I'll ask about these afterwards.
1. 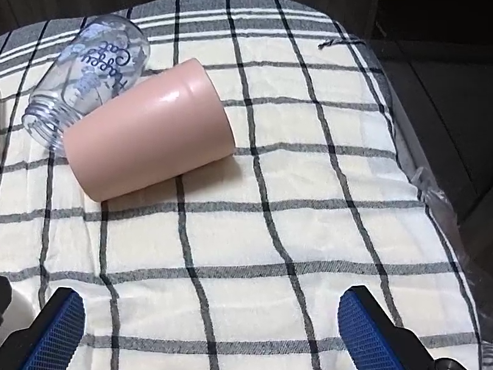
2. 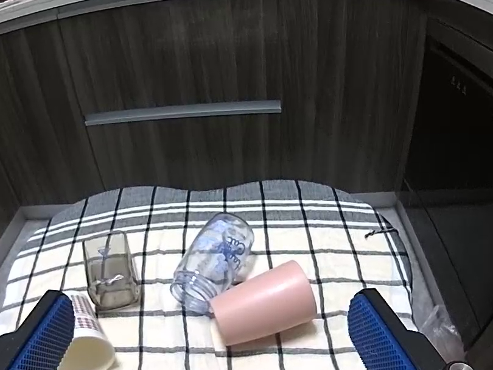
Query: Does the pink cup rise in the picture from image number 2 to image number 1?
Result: Yes.
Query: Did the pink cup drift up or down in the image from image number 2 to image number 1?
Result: Up.
